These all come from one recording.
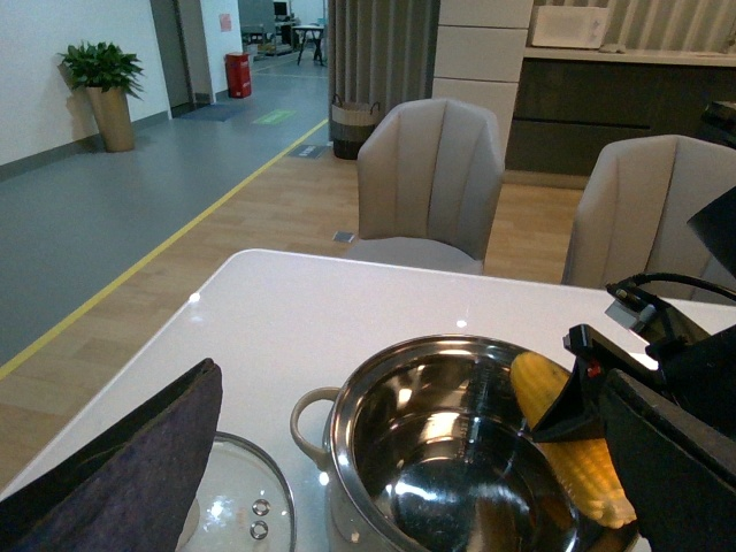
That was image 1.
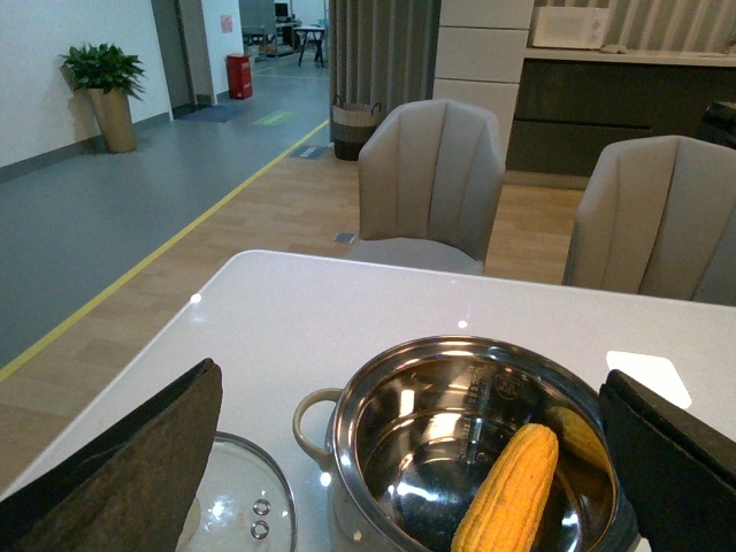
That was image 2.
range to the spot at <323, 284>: 0.82 m
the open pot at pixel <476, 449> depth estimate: 0.45 m
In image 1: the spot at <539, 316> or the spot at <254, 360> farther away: the spot at <539, 316>
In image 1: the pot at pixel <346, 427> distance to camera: 0.36 m
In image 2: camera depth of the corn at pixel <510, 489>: 0.33 m
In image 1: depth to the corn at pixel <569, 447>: 0.29 m
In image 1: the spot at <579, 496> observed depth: 0.28 m
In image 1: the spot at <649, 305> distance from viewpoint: 0.27 m
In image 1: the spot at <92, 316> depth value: 1.91 m
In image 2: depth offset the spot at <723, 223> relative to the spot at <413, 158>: -0.38 m
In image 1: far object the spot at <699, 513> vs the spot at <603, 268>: the spot at <603, 268>
